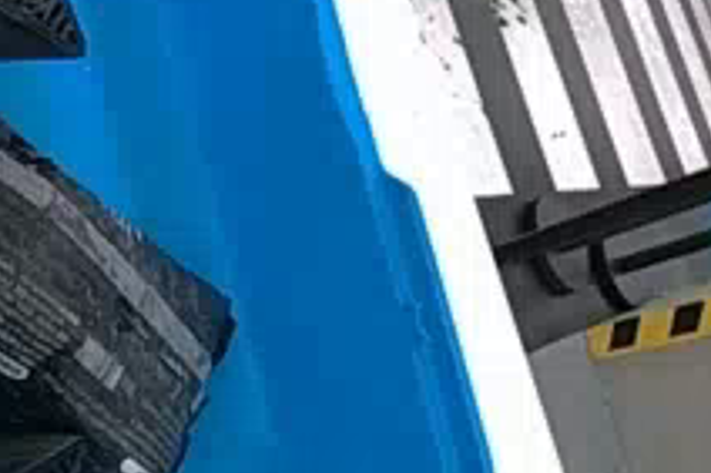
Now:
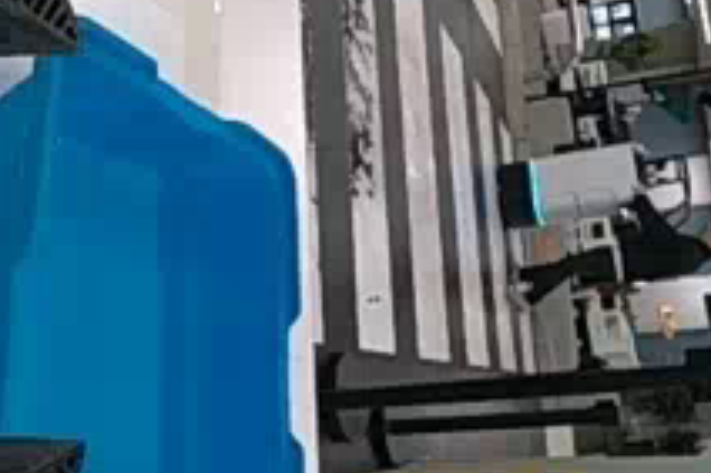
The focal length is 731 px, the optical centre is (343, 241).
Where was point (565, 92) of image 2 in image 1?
out of view
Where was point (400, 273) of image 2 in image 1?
[581, 98]
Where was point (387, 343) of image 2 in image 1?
[587, 178]
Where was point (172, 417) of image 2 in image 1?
[165, 201]
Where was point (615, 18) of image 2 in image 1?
out of view
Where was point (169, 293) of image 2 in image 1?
out of view
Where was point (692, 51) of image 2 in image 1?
out of view
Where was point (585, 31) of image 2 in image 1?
out of view
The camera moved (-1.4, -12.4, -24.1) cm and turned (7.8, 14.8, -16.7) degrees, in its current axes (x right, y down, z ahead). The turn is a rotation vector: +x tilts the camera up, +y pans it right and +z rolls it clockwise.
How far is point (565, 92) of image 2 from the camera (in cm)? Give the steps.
In image 1: out of view, so can't triangulate
Depth by eye: about 725.9 cm
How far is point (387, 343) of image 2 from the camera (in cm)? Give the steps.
In image 1: (587, 178)
Lens distortion: small
With the camera's turn undone = (587, 178) rotated by (-7.8, -14.8, 16.7) degrees = (386, 320)
Shift in y = 320 - 343 = -23 px
Pixels from centre = 320 - 241 = 79 px
Depth = (focal length * move down - pixels from centre * move ahead) / shift = (731 * (-12.4) - 79 * (-24.1)) / (-23) = (-9064.4 - (-1903.9)) / (-23) = -7160.5 / (-23) = 311.3 cm
